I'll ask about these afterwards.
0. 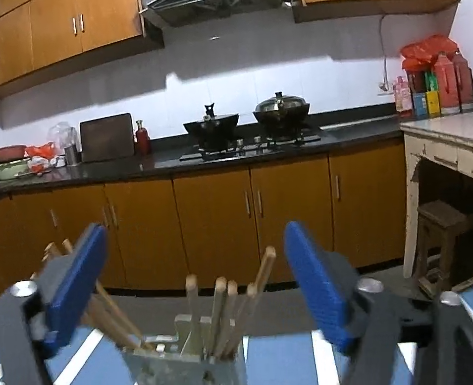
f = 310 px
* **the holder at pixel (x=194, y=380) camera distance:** 0.9 feet.
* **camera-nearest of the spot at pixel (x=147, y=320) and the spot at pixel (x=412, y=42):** The spot at pixel (x=147, y=320).
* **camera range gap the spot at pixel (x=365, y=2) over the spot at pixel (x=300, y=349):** 3.2 feet.
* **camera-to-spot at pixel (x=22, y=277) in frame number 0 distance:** 5.4 feet.
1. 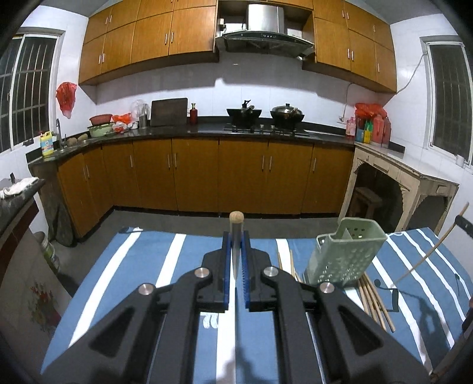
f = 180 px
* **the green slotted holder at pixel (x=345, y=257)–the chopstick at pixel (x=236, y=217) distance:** 0.9 feet.
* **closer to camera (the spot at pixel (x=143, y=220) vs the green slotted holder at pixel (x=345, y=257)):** The green slotted holder at pixel (x=345, y=257).
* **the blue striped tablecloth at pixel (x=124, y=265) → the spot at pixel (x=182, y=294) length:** 1.2 feet.
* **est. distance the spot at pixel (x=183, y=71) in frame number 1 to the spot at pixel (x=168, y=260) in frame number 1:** 6.3 feet.
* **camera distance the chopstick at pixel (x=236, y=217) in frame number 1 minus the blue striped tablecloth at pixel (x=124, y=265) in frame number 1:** -0.7 feet.
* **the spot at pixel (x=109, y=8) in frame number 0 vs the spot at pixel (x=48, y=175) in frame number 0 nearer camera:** The spot at pixel (x=109, y=8) in frame number 0.
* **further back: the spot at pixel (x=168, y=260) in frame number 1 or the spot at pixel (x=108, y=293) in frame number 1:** The spot at pixel (x=168, y=260) in frame number 1.
